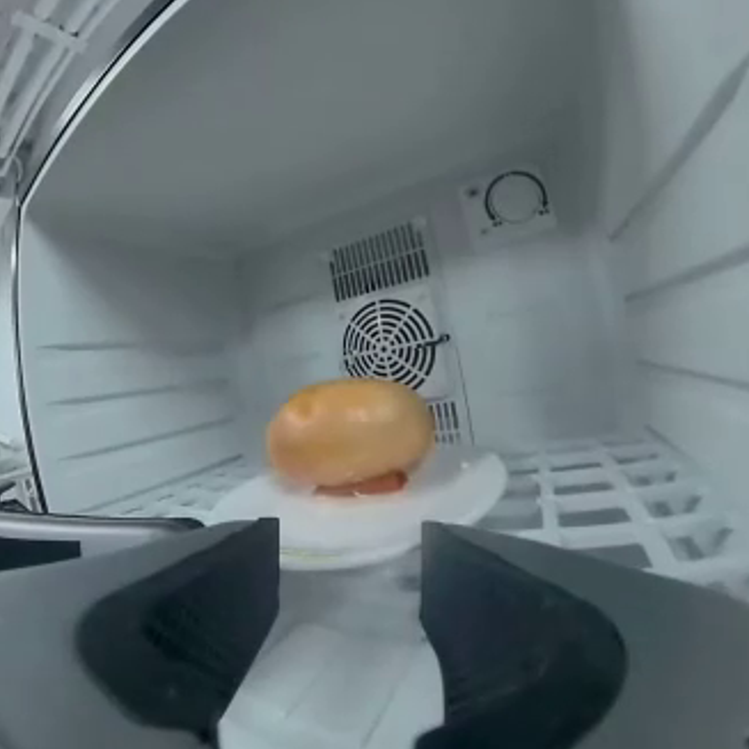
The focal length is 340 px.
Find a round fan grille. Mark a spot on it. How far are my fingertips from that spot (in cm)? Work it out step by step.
Where the fingertips would meet: pixel (332, 512), depth ≈ 10.7 cm
Round fan grille: pixel (390, 342), depth ≈ 27.7 cm
Ahead = object depth - fingertip depth = 27.7 - 10.7 = 17.0 cm
Right of the fingertips ≈ 3.7 cm
Down from the fingertips ≈ -5.8 cm
Distance = √(ahead² + right² + down²) = √(17.0² + 3.7² + (-5.8)²) = 18.3 cm
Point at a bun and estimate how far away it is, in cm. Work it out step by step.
Location: (349, 431)
Edges: (338, 382), (359, 483)
Apparent span = √((359 - 338)² + (483 - 382)²) = 103 px
True span ≈ 5.3 cm
Distance = focal length · true span / apparent span = 340 · 5.3 / 103 = 17.5 cm
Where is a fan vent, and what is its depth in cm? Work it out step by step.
Location: (385, 259)
Edges: (331, 274), (426, 248)
Apparent span = √((426 - 331)² + (274 - 248)²) = 98 px
True span ≈ 8.6 cm
Distance = focal length · true span / apparent span = 340 · 8.6 / 98 = 29.8 cm
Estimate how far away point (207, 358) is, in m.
0.33
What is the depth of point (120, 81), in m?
0.12
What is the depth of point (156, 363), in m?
0.28
